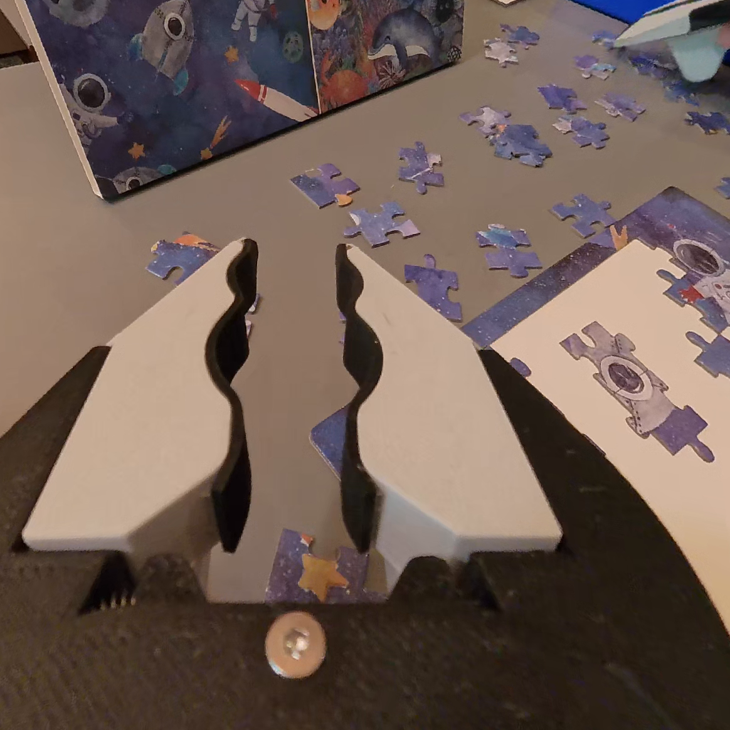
Question: Assess if the point at (510, 519) is at a larger distance from the camera than the point at (418, 79). Yes or no?
Answer: no

Question: Assess if the point at (398, 47) is at a larger distance from the camera than the point at (295, 609). Yes or no?
Answer: yes

Question: Please tell me the depth of the point at (181, 204) as seen from the camera.
Answer: roughly 24.8 centimeters

Question: Could you estimate how far the point at (729, 512) is from the camera?
Answer: roughly 22.7 centimeters

Question: Judge whether the point at (658, 373) lies more than 20 centimeters away from the camera. Yes or no?
Answer: yes

